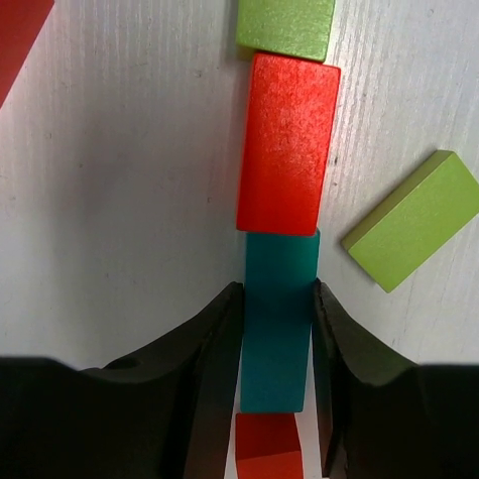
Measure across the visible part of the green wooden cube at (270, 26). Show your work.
Real size ~ 2.5 cm
Edges: (237, 24), (330, 31)
Size in the image = sqrt((330 - 237)**2 + (31 - 24)**2) = 93 px
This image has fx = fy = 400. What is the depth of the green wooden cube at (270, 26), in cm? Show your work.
Distance = focal length * real size / size in the image = 400 * 2.5 / 93 = 10.8 cm
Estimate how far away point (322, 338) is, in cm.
9.7
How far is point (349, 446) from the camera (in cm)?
6.2
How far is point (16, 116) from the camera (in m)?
0.123
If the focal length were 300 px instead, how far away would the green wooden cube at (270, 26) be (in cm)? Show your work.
Distance = focal length * real size / size in the image = 300 * 2.5 / 93 = 8.1 cm
